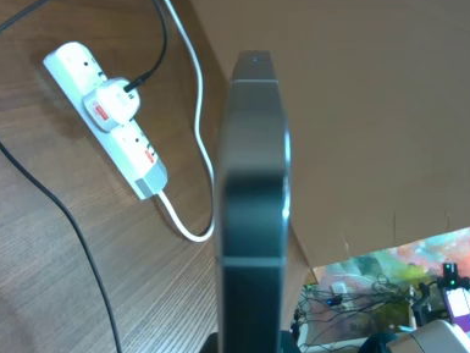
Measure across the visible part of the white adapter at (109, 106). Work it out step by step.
Actual span: about 20.4 cm
Edges: (65, 44), (165, 183)
Span in the image = sqrt((165 - 65)^2 + (183 - 44)^2) = 171 px
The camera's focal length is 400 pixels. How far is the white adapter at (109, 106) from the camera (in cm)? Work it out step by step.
Depth = focal length * actual span / span in the image = 400 * 20.4 / 171 = 47.7 cm
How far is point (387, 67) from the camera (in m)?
0.747
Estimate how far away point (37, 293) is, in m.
0.373
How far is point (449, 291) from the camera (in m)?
2.179
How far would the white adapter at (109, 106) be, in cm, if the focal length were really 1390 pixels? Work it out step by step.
Depth = focal length * actual span / span in the image = 1390 * 20.4 / 171 = 165.8 cm
